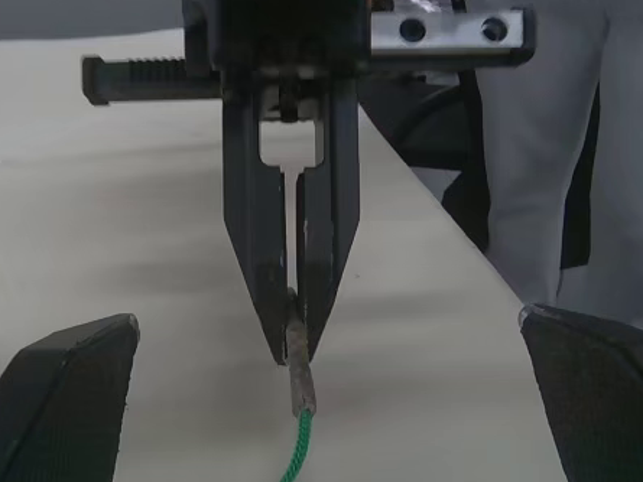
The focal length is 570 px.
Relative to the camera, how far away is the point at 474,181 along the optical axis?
928 millimetres

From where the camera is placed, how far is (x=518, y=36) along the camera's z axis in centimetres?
13.9

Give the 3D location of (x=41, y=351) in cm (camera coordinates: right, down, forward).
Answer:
(-3.7, 1.5, 7.2)

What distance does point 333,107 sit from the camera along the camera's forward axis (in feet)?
0.47

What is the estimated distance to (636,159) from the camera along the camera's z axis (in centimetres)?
75.2

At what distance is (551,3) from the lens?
0.69 m

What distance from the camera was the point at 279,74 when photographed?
0.13 meters

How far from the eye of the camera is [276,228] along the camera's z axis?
13.7 centimetres

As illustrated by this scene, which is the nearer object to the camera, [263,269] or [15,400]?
[15,400]

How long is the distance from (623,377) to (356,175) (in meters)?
0.08

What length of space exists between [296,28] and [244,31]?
0.44 inches

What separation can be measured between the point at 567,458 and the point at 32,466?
0.07 m

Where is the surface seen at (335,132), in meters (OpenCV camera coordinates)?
(0.003, -0.027, 0.144)

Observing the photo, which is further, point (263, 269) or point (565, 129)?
point (565, 129)

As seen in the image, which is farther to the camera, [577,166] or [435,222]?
[577,166]

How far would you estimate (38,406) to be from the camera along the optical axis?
6.2 centimetres

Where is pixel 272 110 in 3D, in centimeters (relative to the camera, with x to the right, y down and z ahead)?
(-1.3, -3.5, 15.3)

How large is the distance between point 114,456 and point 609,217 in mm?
863

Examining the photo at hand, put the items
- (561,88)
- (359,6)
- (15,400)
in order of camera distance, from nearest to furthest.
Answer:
(15,400)
(359,6)
(561,88)

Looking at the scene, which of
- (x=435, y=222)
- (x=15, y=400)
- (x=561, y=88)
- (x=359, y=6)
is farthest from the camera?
(x=561, y=88)

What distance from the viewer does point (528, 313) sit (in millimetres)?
99

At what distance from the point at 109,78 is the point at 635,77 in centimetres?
70.9
